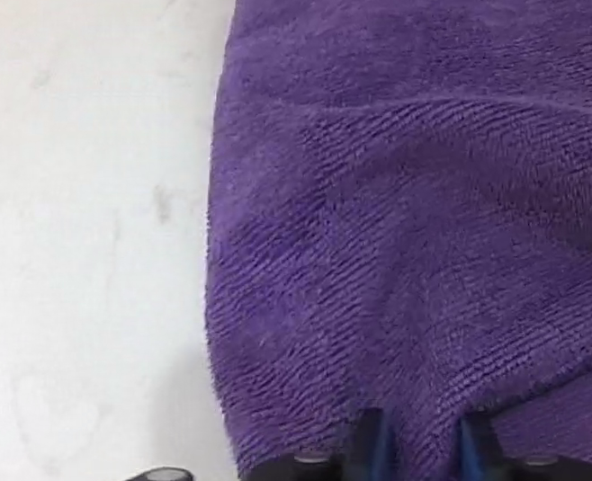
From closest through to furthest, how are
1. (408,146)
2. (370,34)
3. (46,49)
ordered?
1. (408,146)
2. (370,34)
3. (46,49)

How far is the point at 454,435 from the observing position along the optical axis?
147 millimetres

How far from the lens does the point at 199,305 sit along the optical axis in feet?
0.64

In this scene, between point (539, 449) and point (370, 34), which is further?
point (370, 34)

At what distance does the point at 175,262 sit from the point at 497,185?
98 mm

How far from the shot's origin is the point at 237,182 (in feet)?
0.59

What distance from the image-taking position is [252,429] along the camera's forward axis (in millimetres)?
147

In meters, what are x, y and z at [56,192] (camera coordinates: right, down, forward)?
(-0.086, -0.017, 0.229)

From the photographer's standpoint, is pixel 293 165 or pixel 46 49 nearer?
pixel 293 165

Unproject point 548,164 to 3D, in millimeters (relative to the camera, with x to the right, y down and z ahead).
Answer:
(64, -20, 163)

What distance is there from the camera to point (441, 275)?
167 mm

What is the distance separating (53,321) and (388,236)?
0.11m

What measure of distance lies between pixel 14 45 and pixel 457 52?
19.8cm

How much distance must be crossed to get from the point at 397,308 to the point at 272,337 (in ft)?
0.10

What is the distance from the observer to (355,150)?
0.17m

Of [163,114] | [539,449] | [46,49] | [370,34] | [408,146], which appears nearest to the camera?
[539,449]

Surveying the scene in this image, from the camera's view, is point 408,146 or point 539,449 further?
point 408,146

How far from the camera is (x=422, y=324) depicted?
0.16m

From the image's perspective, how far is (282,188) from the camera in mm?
172

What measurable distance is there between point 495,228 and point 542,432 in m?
0.05

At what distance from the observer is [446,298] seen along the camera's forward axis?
0.541 ft

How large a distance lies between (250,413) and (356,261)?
44 millimetres

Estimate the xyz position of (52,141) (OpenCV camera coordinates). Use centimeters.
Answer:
(-9.3, -3.7, 24.2)
